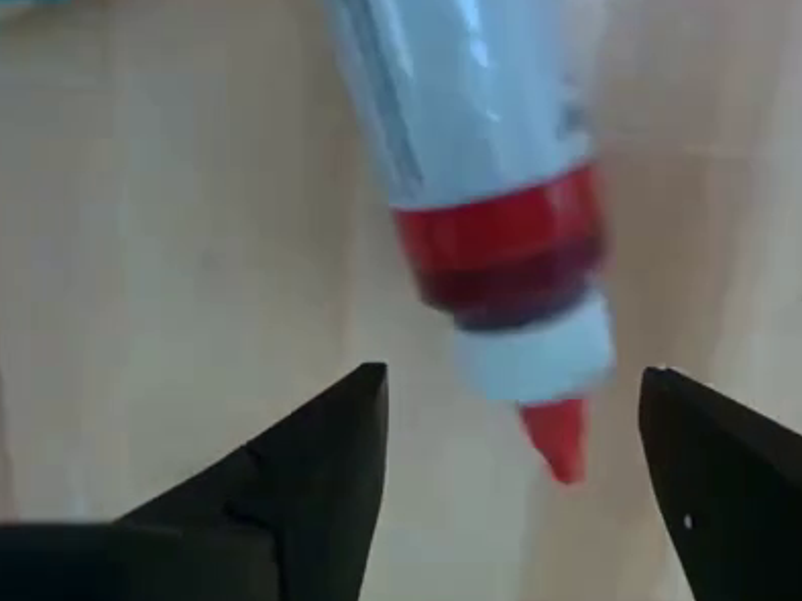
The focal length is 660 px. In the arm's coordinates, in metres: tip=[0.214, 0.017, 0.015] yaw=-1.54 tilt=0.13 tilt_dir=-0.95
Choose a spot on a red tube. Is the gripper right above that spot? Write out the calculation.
Red tube: pixel (459, 153)
Where the gripper would land: (519, 394)
Offset right in the image ≈ -0.010 m
Offset up in the image ≈ 0.039 m
Image right, in the arm's axes = (cos(yaw), sin(yaw)) = (cos(-1.54), sin(-1.54)) = (0.031, -1.000)
Image up, in the arm's axes = (-sin(yaw), cos(yaw)) = (1.000, 0.031)
Move = offset right * image right + offset up * image up = -0.010 * (0.031, -1.000) + 0.039 * (1.000, 0.031) = (0.039, 0.011) m
Target = tip + move = (0.214, 0.017) + (0.039, 0.011) = (0.253, 0.028) m
Distance to move = sqrt(0.039^2 + 0.011^2) = 0.041 m
Lined up (within 0.02 m)? 0.041 >= 0.02, so no
